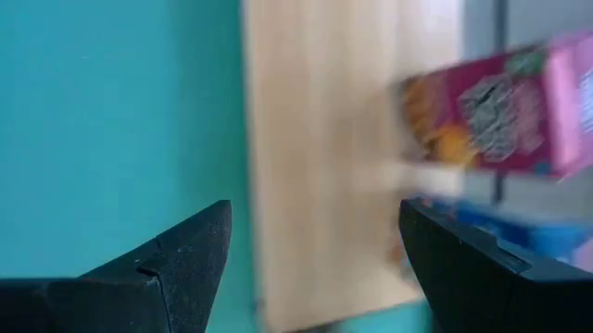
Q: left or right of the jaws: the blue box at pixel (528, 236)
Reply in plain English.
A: Relative to the gripper, the blue box at pixel (528, 236) is on the right.
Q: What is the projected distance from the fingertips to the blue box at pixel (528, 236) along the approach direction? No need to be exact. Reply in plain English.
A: Along the gripper's pointing direction, the blue box at pixel (528, 236) lies ahead of the fingertips by 4 cm.
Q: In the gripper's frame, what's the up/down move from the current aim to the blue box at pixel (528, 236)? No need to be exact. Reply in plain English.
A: To bring the jaws onto the blue box at pixel (528, 236) vertically in the wrist view, the gripper should travel 3 cm down.
